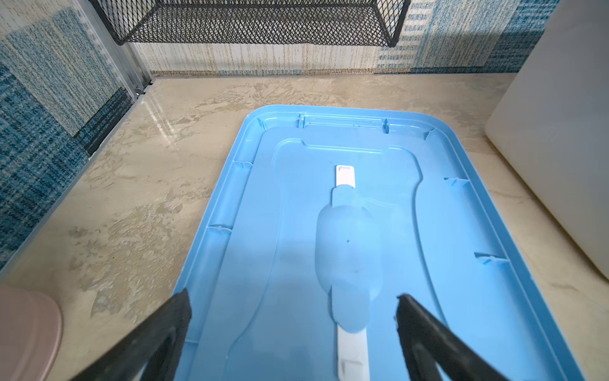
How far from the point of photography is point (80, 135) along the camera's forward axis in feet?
1.009

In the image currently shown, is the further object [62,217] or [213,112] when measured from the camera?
[213,112]

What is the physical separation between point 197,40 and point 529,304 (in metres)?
0.384

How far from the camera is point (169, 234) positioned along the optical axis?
0.193 m

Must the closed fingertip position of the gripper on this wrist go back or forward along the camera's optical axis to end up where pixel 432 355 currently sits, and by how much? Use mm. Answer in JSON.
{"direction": "back", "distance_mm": 22}

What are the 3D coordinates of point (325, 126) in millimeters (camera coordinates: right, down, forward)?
(42, -69, 271)

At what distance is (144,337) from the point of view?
69 mm

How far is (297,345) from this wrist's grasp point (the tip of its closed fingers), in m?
0.065

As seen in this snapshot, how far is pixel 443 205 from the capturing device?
0.199 m

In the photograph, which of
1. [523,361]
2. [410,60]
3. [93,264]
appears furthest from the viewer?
[410,60]

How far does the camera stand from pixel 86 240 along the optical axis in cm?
19.3

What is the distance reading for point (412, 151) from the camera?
24.2 cm

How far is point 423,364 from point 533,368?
0.392 feet

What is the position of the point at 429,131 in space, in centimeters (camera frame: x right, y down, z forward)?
(16.6, -6.0, 25.7)

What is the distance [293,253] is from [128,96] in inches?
16.81

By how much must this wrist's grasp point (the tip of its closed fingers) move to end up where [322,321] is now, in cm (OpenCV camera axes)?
(2.1, 3.7, 5.2)

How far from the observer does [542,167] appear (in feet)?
0.640

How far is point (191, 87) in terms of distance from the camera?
34.7 cm

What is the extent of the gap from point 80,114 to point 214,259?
0.315 metres

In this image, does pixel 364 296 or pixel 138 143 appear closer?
pixel 364 296

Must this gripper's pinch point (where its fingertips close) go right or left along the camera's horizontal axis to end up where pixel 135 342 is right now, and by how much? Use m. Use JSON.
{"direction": "left", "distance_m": 0.048}

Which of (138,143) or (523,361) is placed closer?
(523,361)

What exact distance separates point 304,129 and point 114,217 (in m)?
0.218

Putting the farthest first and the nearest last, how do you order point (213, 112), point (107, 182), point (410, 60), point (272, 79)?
point (410, 60), point (272, 79), point (213, 112), point (107, 182)

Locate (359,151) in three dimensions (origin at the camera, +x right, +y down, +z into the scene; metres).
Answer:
(0.076, -0.035, 0.244)

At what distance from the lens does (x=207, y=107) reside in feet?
1.028

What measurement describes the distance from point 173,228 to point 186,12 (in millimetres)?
301
